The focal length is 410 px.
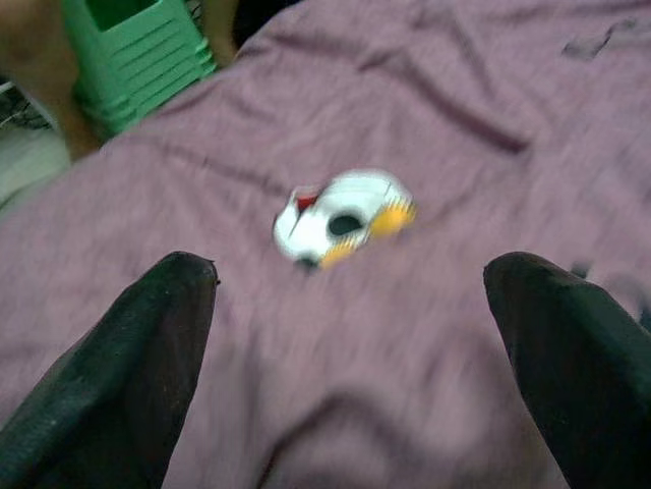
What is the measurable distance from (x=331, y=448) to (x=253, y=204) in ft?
0.527

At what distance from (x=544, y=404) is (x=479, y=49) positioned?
0.316 metres

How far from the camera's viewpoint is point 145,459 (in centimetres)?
6.6

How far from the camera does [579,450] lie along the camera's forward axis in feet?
0.227

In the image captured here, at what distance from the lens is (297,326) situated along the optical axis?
140 mm

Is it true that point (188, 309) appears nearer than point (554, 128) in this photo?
Yes

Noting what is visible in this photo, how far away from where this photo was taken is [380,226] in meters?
0.218

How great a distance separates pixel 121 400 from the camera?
0.191ft

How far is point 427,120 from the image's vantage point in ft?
0.947

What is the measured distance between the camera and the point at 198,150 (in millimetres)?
300

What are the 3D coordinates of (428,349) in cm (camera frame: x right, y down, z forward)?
(3.1, 3.3, 12.8)

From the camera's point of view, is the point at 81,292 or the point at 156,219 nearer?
the point at 81,292

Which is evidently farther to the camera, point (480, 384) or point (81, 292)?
point (81, 292)

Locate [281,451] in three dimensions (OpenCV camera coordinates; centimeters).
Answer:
(-1.3, 6.1, 12.1)

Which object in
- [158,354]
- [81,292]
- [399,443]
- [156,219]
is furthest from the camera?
[156,219]

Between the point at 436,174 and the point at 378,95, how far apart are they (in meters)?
0.096

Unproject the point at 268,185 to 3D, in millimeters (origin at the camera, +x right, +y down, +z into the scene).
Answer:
(-37, -34, 258)

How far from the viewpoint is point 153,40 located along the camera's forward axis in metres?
0.963

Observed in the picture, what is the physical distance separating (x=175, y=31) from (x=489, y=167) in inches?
38.69

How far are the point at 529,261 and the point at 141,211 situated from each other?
23.1 centimetres

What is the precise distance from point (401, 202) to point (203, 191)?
4.93 inches

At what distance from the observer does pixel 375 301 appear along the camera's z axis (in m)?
0.143

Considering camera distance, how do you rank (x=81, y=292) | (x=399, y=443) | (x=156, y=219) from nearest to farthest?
(x=399, y=443) → (x=81, y=292) → (x=156, y=219)
